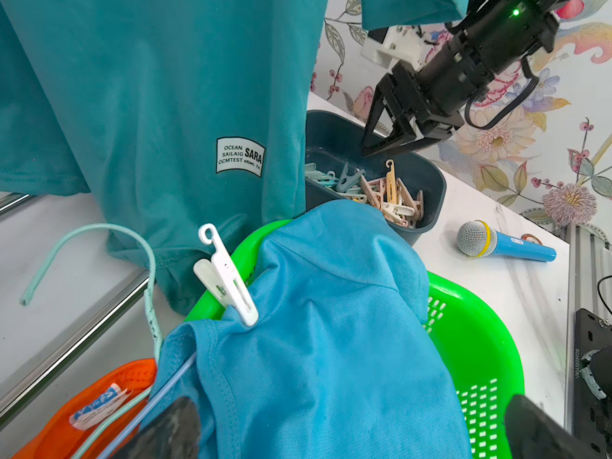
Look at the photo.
[request] vertical offset, wrist-cam image, gripper line to the t-shirt at (126,80)
Answer in inches.
[reply] Should be 3 inches up.
[request] With respect to the gripper, is the t-shirt at (126,80) located on the left or on the right?
[reply] From what I can see, left.
[request] how much to nudge the hand left or right for the orange garment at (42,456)
Answer in inches.
[reply] Something like 6 inches left.
[request] The gripper tips — how far from the white clothespin at (219,276)? Answer in inches.
[reply] approx 6 inches
[request] Tool tip moves 10 inches along its heading. Still short of the t-shirt at (126,80) afterwards?
[reply] nope
[request] Can you tell how far the orange garment is from the camera? Answer in inches.
[reply] I'd estimate 6 inches.
